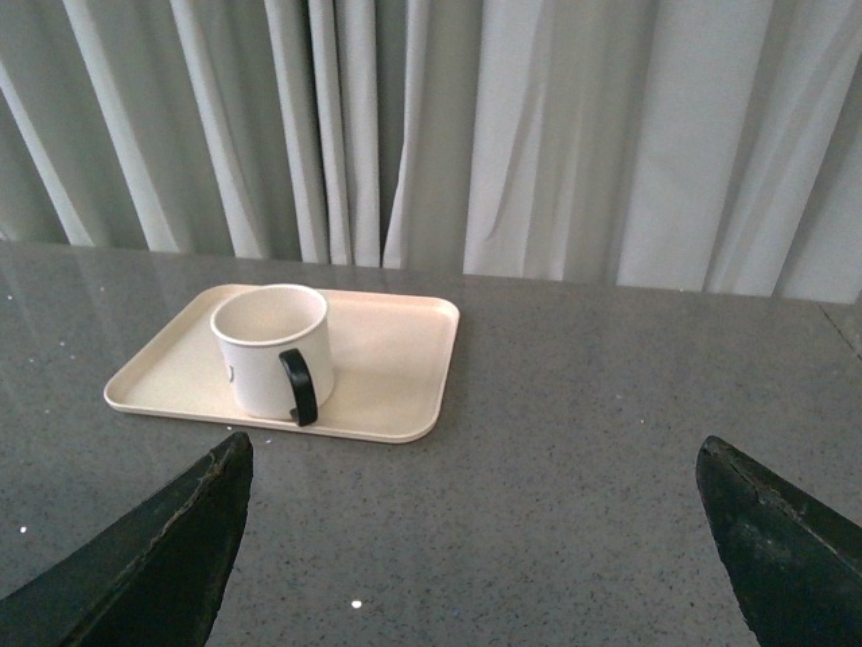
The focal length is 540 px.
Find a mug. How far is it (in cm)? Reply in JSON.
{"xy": [271, 329], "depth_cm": 49.6}
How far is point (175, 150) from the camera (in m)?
0.701
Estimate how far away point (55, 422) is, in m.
0.461
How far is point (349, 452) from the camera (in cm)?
42.9
